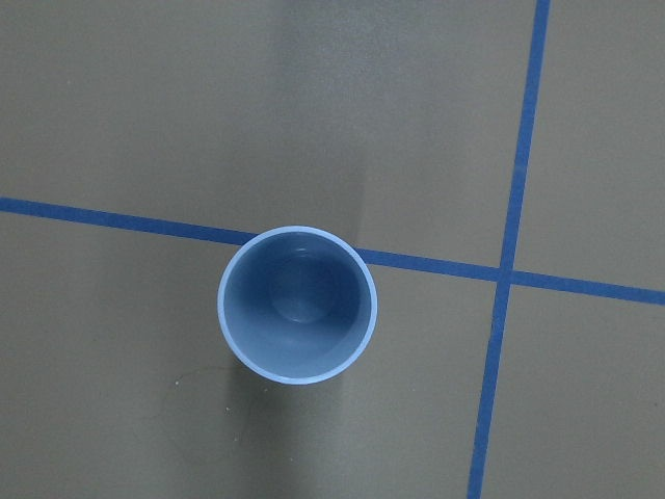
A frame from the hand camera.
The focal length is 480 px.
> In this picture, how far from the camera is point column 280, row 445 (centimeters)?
34.3 centimeters
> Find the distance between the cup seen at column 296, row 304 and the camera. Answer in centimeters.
34.3 centimeters
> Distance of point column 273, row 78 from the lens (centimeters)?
34.3 centimeters
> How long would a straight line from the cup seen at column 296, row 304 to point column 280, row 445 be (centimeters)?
10.2 centimeters
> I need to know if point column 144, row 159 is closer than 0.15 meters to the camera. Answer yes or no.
No
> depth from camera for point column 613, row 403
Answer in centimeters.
35.2 centimeters
